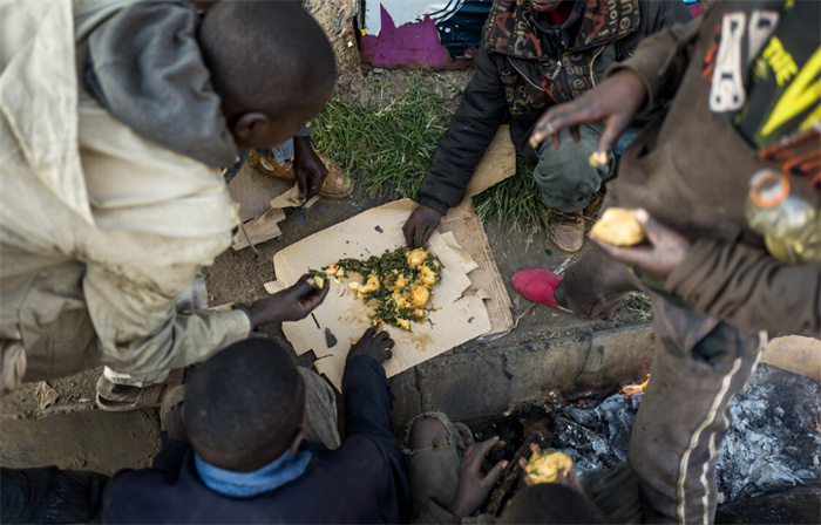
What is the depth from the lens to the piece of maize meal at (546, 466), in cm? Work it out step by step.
Edge pixels: (525, 470), (573, 464)
Real size parallel to the image plane ≈ 17.1 cm
Size in pixels = √((573 - 525)² + (470 - 464)²) = 48 px
Focal length ≈ 570 px
Distance from the camera = focal length × real size / size in pixels = 570 × 17.1 / 48 = 203.1 cm
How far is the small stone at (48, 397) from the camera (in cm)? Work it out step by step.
Edge pixels: (43, 381), (43, 410)
Real size parallel to the image plane ≈ 14.3 cm
Size in pixels = 410 - 381 = 29 px
Distance from the camera = focal length × real size / size in pixels = 570 × 14.3 / 29 = 281.1 cm
